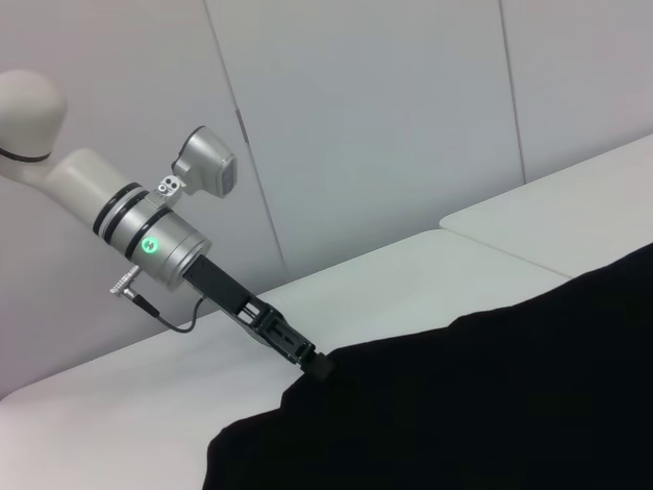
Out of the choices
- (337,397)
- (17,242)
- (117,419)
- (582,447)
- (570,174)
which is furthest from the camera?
(570,174)

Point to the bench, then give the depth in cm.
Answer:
(388, 276), 76.0 cm

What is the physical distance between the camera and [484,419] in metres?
0.47

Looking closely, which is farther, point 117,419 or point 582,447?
point 117,419

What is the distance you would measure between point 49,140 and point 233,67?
1.081ft

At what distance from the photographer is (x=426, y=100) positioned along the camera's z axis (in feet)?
2.88

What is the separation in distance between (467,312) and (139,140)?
45.9 centimetres

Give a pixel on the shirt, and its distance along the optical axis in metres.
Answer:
[493, 401], 0.481 metres

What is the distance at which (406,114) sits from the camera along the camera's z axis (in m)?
0.88

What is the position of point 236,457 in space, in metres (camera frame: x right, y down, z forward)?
(-0.070, 0.166, 0.497)

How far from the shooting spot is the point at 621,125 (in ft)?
3.18

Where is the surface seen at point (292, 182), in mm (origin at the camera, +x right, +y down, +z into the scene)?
(-47, -85, 867)

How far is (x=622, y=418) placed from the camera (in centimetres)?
43.0

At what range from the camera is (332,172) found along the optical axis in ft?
2.88

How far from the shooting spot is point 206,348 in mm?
728

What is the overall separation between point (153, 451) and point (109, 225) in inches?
8.16

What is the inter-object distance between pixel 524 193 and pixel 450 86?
18.5 centimetres

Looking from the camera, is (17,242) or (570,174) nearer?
(17,242)

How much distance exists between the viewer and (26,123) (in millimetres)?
496
